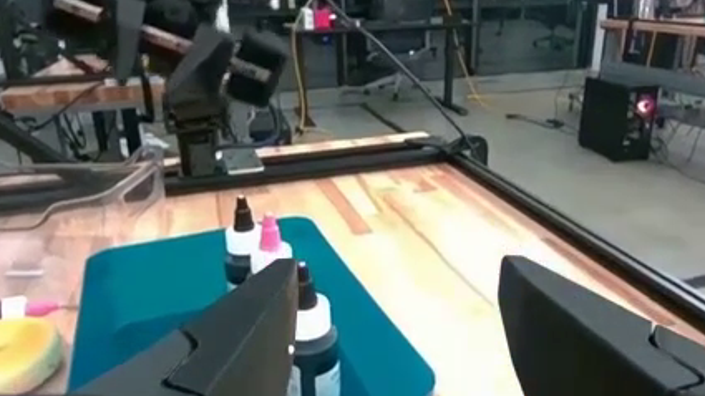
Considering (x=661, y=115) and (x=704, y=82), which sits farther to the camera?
(x=661, y=115)

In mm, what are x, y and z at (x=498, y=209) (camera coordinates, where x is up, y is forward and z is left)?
(-14, 657, -179)

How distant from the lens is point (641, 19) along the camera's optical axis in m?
3.545

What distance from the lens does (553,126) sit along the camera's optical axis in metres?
4.385

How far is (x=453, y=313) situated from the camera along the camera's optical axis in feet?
1.496

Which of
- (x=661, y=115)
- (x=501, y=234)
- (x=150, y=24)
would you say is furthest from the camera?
(x=661, y=115)

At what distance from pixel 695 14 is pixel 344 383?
407.9 centimetres

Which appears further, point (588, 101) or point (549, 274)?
point (588, 101)

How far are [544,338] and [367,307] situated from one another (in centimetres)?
27.7

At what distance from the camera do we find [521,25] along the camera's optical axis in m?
5.227

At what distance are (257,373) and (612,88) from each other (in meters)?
3.877

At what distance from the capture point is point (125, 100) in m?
1.662

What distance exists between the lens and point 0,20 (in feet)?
5.427

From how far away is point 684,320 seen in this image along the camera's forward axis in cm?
42.7

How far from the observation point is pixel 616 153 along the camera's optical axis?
3.496 m

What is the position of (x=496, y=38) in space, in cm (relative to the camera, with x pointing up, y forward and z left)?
(156.0, 522.2, -141.6)

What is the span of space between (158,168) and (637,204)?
9.431 ft

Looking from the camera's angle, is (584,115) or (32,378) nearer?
(32,378)

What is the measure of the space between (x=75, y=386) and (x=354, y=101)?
506.3cm

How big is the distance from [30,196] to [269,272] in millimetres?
731

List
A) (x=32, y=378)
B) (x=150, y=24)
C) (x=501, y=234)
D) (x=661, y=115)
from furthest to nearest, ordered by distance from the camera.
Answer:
(x=661, y=115), (x=501, y=234), (x=150, y=24), (x=32, y=378)

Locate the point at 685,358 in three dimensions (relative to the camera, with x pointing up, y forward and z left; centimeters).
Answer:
(-2.0, 6.5, -4.1)

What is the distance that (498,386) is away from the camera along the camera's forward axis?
1.214 feet
